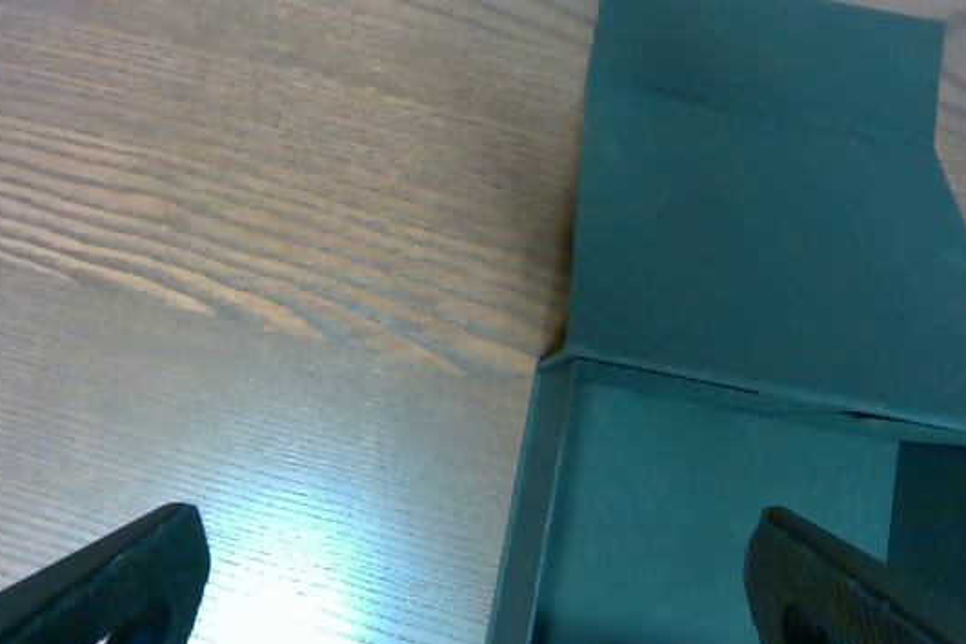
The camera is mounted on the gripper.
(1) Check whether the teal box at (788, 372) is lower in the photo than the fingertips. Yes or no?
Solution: No.
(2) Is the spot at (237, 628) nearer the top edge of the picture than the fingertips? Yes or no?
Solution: No.
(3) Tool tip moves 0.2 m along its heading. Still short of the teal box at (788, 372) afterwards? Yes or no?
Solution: No
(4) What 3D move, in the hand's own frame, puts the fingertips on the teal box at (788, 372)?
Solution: The gripper should go 0.129 m to the right, 0.049 m down and 0.137 m forward.
